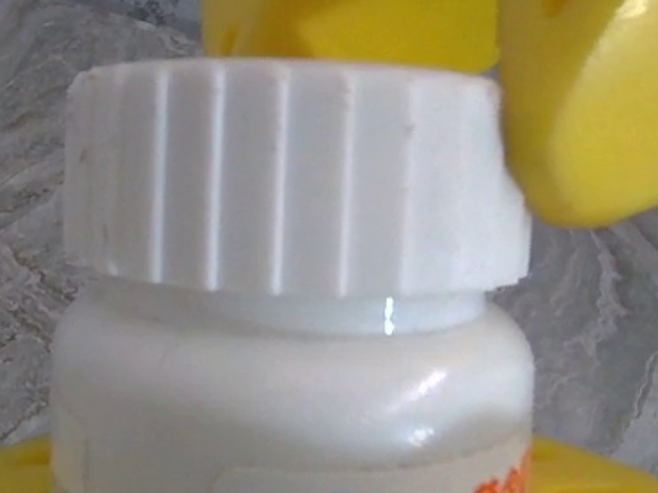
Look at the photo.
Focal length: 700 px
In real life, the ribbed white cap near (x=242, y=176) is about 35 millimetres long.
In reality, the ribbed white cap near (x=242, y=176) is 15 millimetres wide.
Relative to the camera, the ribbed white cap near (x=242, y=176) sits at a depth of 46 millimetres.
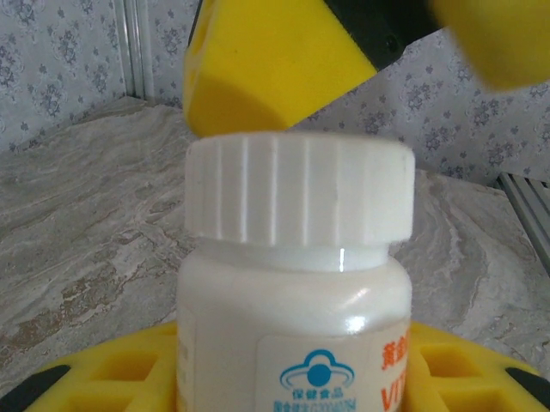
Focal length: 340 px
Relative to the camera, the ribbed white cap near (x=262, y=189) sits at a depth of 45 millimetres.
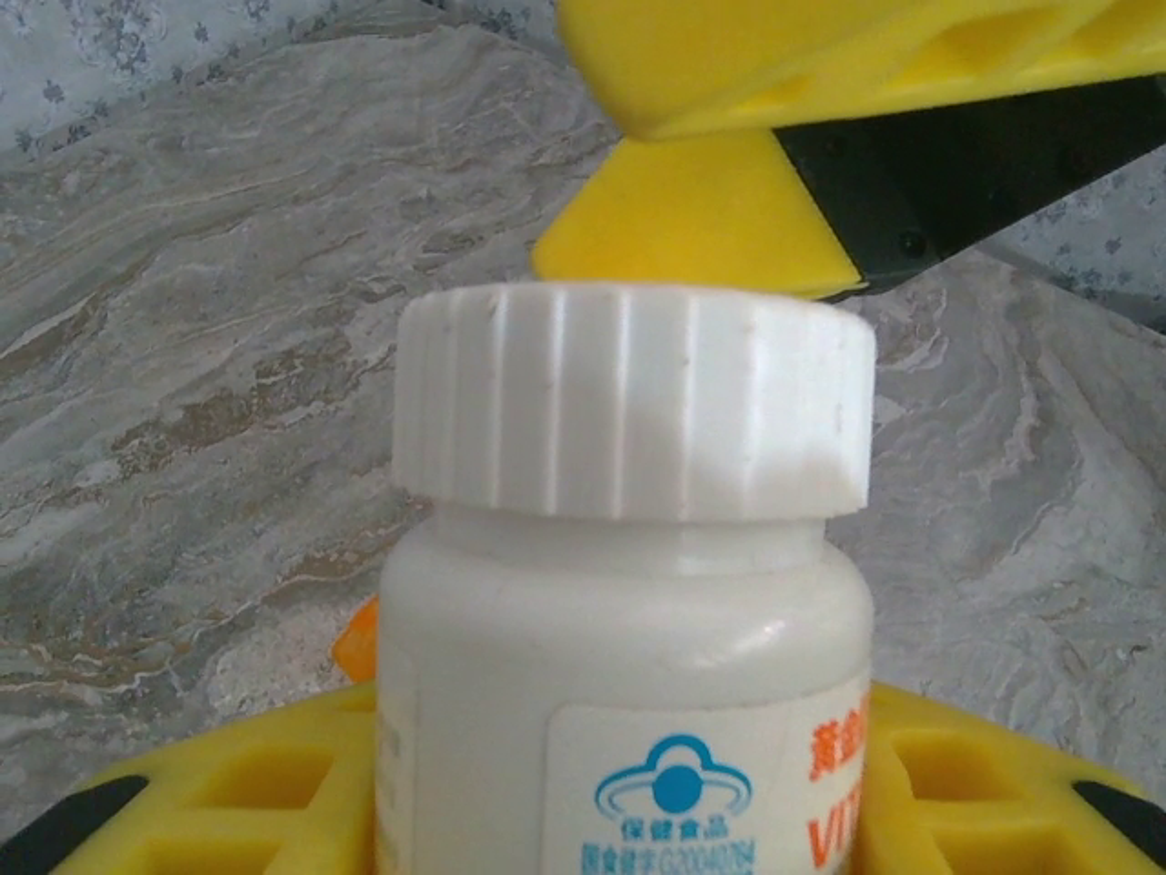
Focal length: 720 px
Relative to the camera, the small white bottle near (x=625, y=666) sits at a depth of 53 millimetres.
